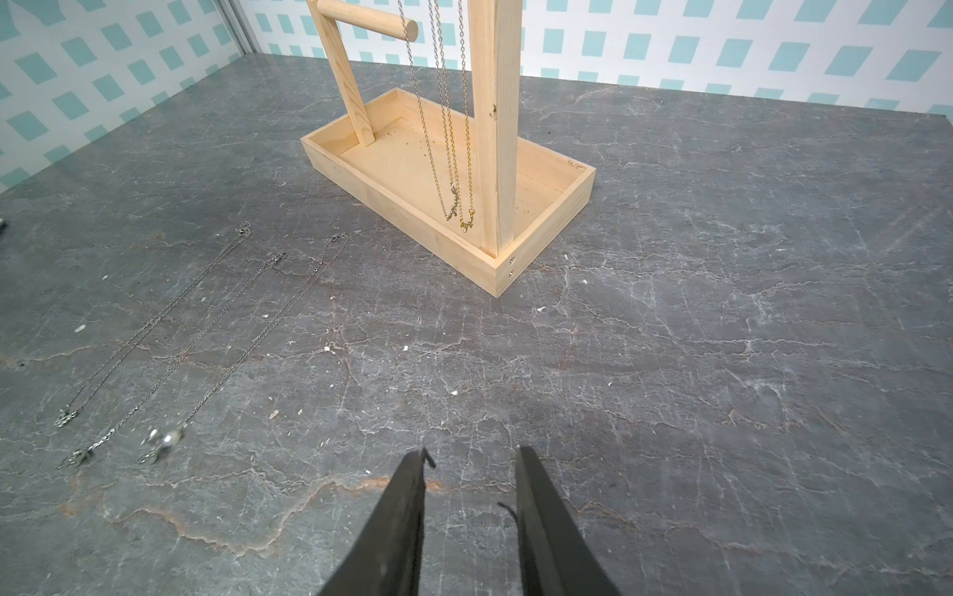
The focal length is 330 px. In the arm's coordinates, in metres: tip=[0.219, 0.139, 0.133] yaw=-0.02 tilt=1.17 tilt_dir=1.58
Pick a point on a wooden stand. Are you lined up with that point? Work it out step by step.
Wooden stand: pixel (369, 150)
Spot straight below the gripper: (488, 537)
Error right in the image ≈ -0.144 m
Error up in the image ≈ 0.389 m
Image right, in the arm's axes = (cos(yaw), sin(yaw)) = (cos(-0.02), sin(-0.02)) = (1.000, -0.020)
Image up, in the arm's axes = (-sin(yaw), cos(yaw)) = (0.020, 1.000)
Move = error right × image right + error up × image up = -0.144 × (1.000, -0.020) + 0.389 × (0.020, 1.000) = (-0.136, 0.392) m
New position = tip + move = (0.219, 0.139) + (-0.136, 0.392) = (0.083, 0.531) m
Distance to move = √((-0.136)² + 0.392²) = 0.415 m
Lined up (within 0.02 m)? 0.415 ≥ 0.02, so no
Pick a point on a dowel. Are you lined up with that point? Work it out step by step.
Dowel: pixel (382, 26)
Spot straight below the gripper: (488, 537)
Error right in the image ≈ -0.077 m
Error up in the image ≈ 0.329 m
Image right, in the arm's axes = (cos(yaw), sin(yaw)) = (cos(-0.02), sin(-0.02)) = (1.000, -0.020)
Image up, in the arm's axes = (-sin(yaw), cos(yaw)) = (0.020, 1.000)
Move = error right × image right + error up × image up = -0.077 × (1.000, -0.020) + 0.329 × (0.020, 1.000) = (-0.070, 0.331) m
New position = tip + move = (0.219, 0.139) + (-0.070, 0.331) = (0.149, 0.470) m
Distance to move = √((-0.070)² + 0.331²) = 0.338 m
Lined up (within 0.02 m)? 0.338 ≥ 0.02, so no
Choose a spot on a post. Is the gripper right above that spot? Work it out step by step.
Post: pixel (504, 104)
Spot straight below the gripper: (488, 537)
Error right in the image ≈ 0.020 m
Error up in the image ≈ 0.178 m
Image right, in the arm's axes = (cos(yaw), sin(yaw)) = (cos(-0.02), sin(-0.02)) = (1.000, -0.020)
Image up, in the arm's axes = (-sin(yaw), cos(yaw)) = (0.020, 1.000)
Move = error right × image right + error up × image up = 0.020 × (1.000, -0.020) + 0.178 × (0.020, 1.000) = (0.024, 0.178) m
New position = tip + move = (0.219, 0.139) + (0.024, 0.178) = (0.243, 0.317) m
Distance to move = √(0.024² + 0.178²) = 0.180 m
Lined up (within 0.02 m)? 0.180 ≥ 0.02, so no
